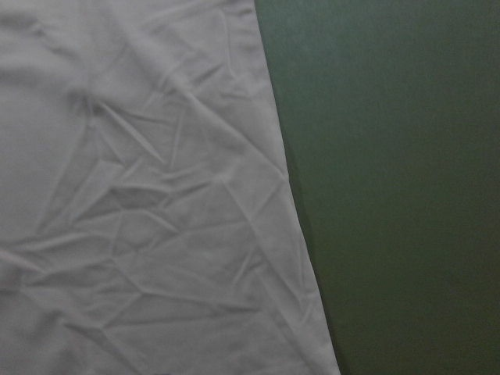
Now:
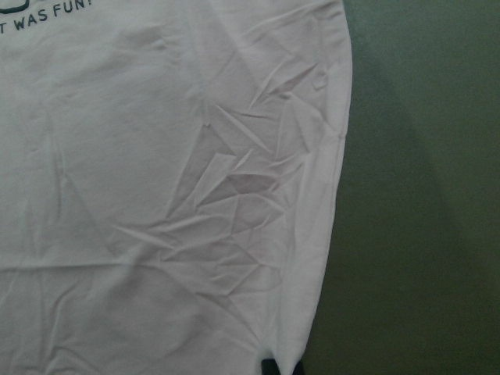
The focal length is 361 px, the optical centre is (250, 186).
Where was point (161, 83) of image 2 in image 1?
[39, 76]
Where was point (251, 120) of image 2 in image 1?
[142, 123]
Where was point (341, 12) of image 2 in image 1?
[252, 11]
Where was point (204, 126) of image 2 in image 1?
[87, 127]
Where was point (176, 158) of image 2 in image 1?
[51, 163]
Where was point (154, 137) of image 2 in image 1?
[27, 138]
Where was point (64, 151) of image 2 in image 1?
out of view
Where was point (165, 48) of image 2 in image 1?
[46, 34]
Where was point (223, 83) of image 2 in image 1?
[113, 80]
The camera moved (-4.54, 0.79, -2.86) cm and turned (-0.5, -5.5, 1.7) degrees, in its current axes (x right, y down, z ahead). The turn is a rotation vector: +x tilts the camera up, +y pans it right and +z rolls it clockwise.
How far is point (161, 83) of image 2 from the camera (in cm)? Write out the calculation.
Match in image 1: (39, 76)
Lens distortion: small
With the camera's turn undone = (39, 76) rotated by (0.5, 5.5, -1.7) degrees = (80, 84)
Disparity in x = 80 − 161 = -81 px
Pixels from centre = 80 − 250 = -170 px
Depth = (focal length × move right − pixels from centre × move ahead) / disparity = (361 × (-4.54) − (-170) × (-2.86)) / (-81) = (-1638.94 − 486.2) / (-81) = -2125.14 / (-81) = 26.2 cm
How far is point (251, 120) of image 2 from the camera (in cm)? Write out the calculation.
Match in image 1: (142, 123)
Lens distortion: small
With the camera's turn undone = (142, 123) rotated by (0.5, 5.5, -1.7) degrees = (177, 124)
Disparity in x = 177 − 251 = -74 px
Pixels from centre = 177 − 250 = -73 px
Depth = (focal length × move right − pixels from centre × move ahead) / disparity = (361 × (-4.54) − (-73) × (-2.86)) / (-74) = (-1638.94 − 208.78) / (-74) = -1847.72 / (-74) = 25.0 cm
